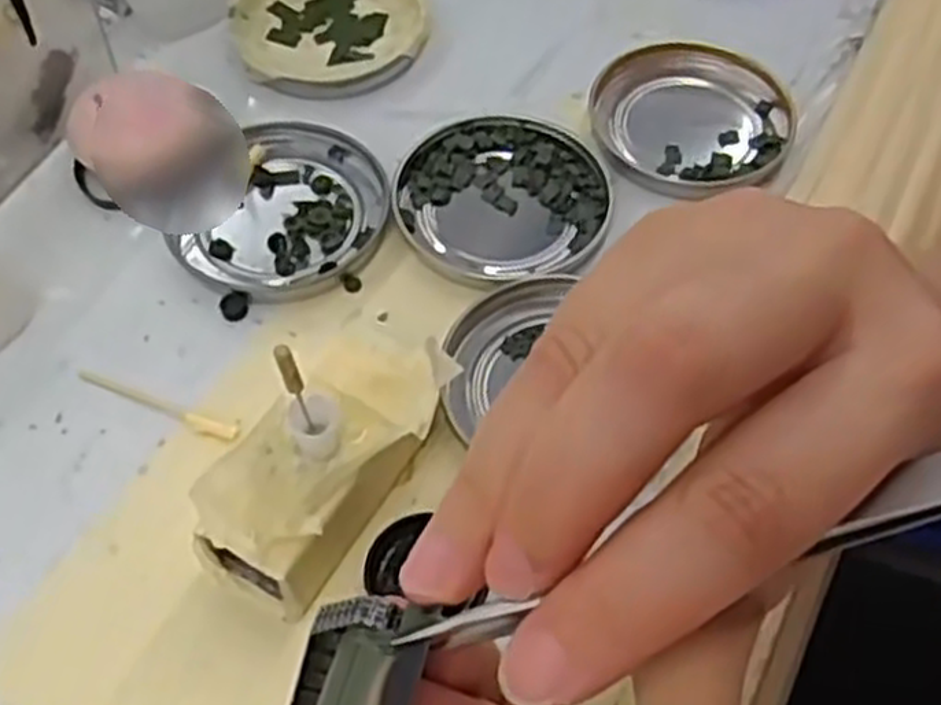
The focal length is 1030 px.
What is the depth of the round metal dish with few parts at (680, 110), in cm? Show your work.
Opposite edges: (588, 120), (796, 120)
Real span ~ 8.3 cm
Apparent span = 796 - 588 = 208 px
Depth = focal length * real span / apparent span = 1030 * 8.3 / 208 = 41.1 cm
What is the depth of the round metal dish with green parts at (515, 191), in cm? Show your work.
Opposite edges: (392, 201), (613, 201)
Real span ~ 8.2 cm
Apparent span = 613 - 392 = 221 px
Depth = focal length * real span / apparent span = 1030 * 8.2 / 221 = 38.2 cm
